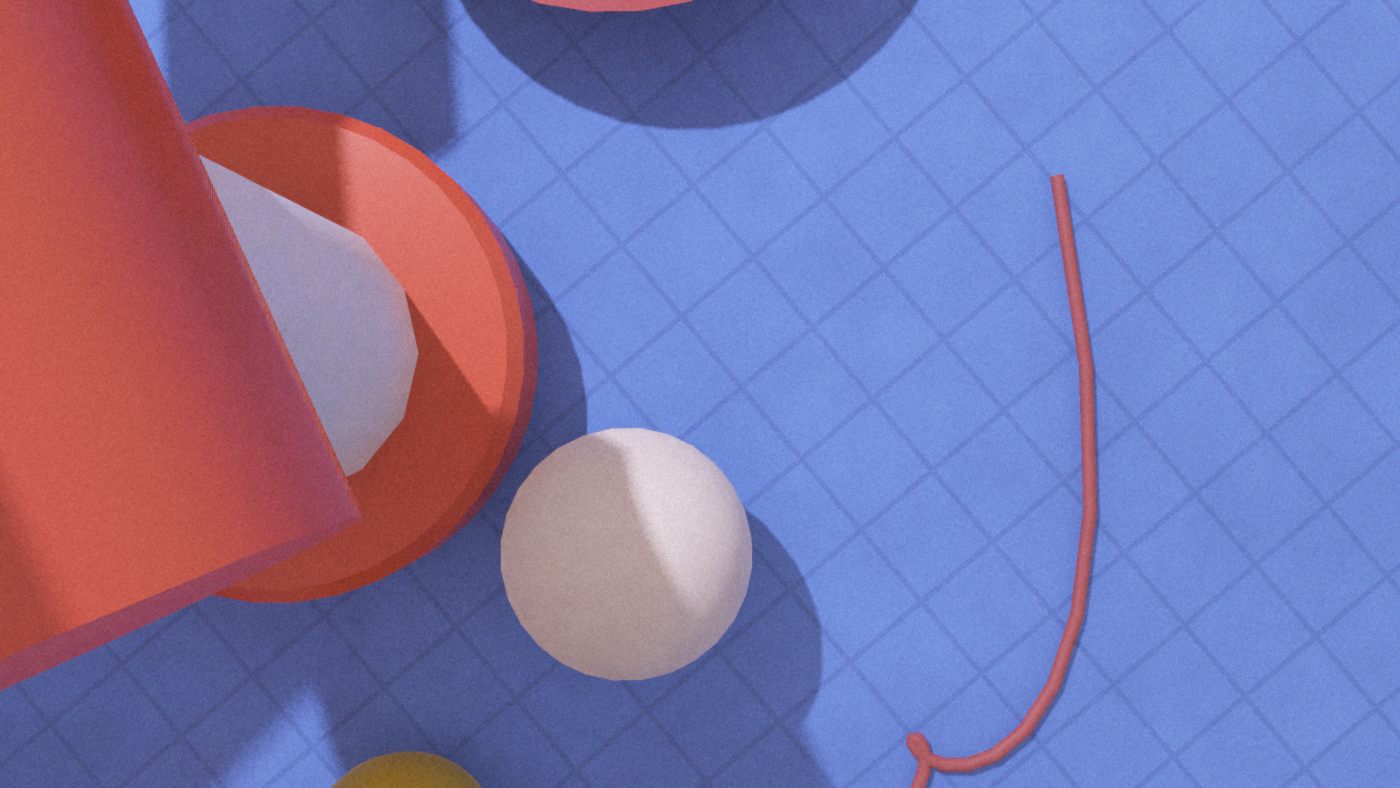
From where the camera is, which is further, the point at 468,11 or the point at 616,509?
the point at 468,11

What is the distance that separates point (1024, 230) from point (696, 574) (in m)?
0.147

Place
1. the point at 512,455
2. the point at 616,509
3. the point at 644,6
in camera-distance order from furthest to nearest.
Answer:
the point at 512,455 → the point at 644,6 → the point at 616,509

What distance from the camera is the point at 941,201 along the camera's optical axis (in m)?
0.351

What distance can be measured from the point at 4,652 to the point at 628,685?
0.819 feet

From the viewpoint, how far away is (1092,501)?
0.346 metres

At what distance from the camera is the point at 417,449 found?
316 mm

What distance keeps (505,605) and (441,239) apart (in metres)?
0.109

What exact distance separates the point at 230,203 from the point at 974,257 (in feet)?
0.713

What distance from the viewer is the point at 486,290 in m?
0.316

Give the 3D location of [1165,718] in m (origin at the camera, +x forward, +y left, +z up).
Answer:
(0.349, -0.137, -0.095)

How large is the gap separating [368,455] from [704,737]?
12.8 centimetres

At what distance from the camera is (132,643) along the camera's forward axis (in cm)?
35.0

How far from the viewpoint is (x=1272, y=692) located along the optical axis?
34.9cm

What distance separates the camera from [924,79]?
35.2 cm

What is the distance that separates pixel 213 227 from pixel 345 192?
17.0cm

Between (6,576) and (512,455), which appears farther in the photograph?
(512,455)

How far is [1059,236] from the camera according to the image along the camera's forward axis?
0.349 meters

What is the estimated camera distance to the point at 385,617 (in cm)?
35.0

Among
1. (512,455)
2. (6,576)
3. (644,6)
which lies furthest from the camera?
(512,455)

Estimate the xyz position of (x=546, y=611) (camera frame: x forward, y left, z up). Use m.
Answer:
(0.291, 0.038, -0.053)

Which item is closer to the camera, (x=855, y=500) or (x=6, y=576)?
(x=6, y=576)

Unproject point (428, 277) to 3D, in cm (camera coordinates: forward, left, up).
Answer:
(31.6, 7.2, 3.1)
